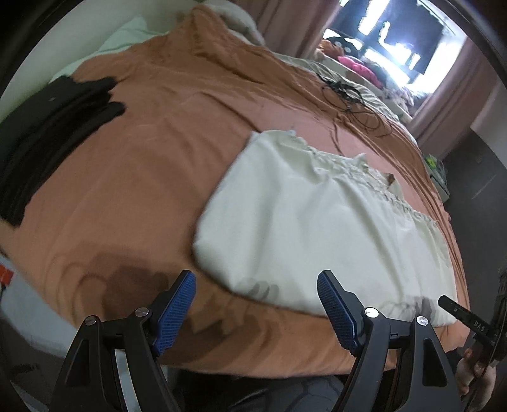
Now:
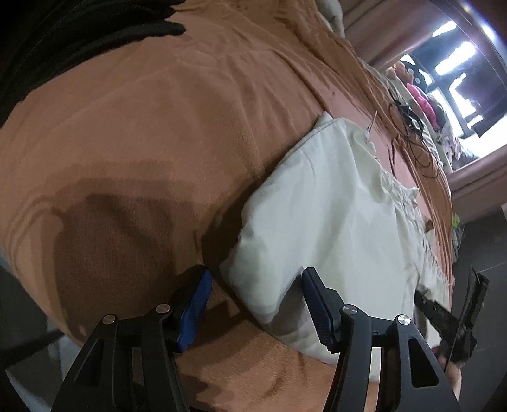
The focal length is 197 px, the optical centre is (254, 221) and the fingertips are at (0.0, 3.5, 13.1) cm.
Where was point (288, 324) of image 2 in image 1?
[256, 294]
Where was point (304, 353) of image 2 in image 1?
[279, 307]
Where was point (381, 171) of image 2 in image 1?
[316, 156]
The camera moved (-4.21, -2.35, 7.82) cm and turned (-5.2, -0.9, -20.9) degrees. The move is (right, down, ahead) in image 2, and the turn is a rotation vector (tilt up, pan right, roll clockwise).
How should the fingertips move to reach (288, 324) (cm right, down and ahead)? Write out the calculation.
Match in image 1: (256, 294)
Lens distortion: too large to triangulate
Depth ≈ 11.3 cm
Right of the camera ≈ 2.2 cm
Down from the camera ≈ 6.7 cm
From the fingertips = (right, down, depth) − fingertips = (2.2, 6.7, 11.3) − (0.0, 3.5, 13.1) = (2.2, 3.2, -1.8) cm
Would closing now pinch that exact spot? no
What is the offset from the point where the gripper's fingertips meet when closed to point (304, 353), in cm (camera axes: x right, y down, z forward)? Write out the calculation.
Match in image 1: (279, 307)
Lens distortion: too large to triangulate
Depth ≈ 11.7 cm
Right of the camera ≈ 3.6 cm
Down from the camera ≈ 9.7 cm
From the fingertips = (right, down, depth) − fingertips = (3.6, 9.7, 11.7) − (0.0, 3.5, 13.1) = (3.6, 6.2, -1.4) cm
Would closing now pinch that exact spot? no
